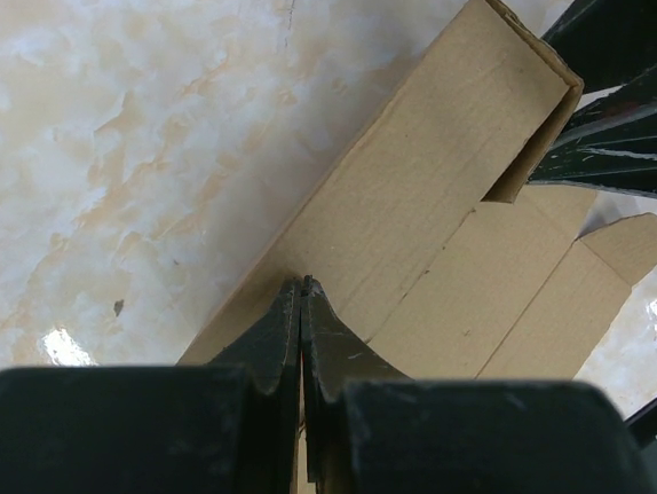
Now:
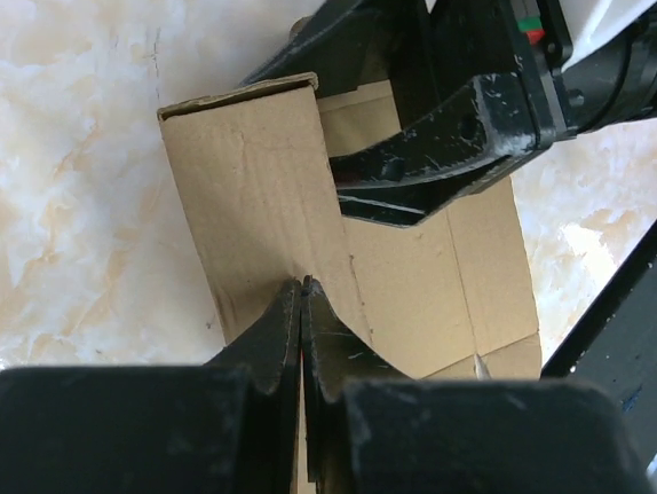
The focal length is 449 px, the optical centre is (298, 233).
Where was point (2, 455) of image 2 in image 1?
on the gripper
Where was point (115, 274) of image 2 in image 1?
[208, 195]
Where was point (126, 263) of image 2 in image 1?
[221, 187]
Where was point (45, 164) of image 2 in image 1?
[176, 83]
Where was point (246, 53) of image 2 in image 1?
[373, 24]
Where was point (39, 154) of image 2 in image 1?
[173, 73]
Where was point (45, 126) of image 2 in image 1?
[184, 51]
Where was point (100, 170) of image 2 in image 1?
[220, 98]
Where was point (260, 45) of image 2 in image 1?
[387, 19]
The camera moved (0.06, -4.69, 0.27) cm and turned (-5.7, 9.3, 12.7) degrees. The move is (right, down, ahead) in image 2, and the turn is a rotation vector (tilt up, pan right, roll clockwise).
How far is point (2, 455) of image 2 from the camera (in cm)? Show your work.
Match in image 1: it moves with the camera, so can't triangulate
Depth by eye: about 3.0 cm
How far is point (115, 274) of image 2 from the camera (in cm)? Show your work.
Match in image 1: (208, 195)
Lens distortion: small
With the camera's turn undone = (208, 195) rotated by (5.7, -9.3, -12.7) degrees = (116, 177)
Parallax in y = 177 - 274 = -97 px
Pixels from centre = 177 - 233 = -56 px
Depth = (focal length * move down - pixels from centre * move ahead) / parallax = (449 * (-4.69) - (-56) * 0.27) / (-97) = (-2105.81 - (-15.12)) / (-97) = -2090.69 / (-97) = 21.6 cm
